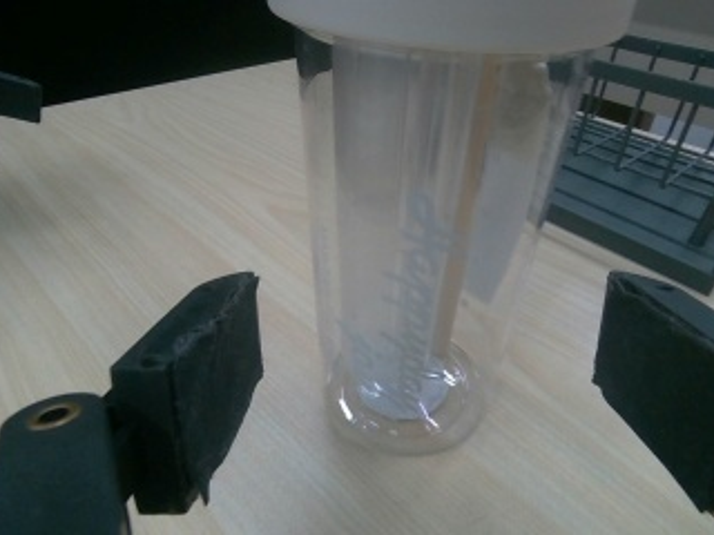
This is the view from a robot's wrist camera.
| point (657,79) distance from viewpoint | 24.1 centimeters |
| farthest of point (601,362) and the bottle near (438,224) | the bottle near (438,224) |
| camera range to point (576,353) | 22.7 centimeters |
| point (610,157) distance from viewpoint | 33.4 centimeters |
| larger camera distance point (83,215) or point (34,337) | point (83,215) |
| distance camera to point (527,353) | 22.7 centimeters |
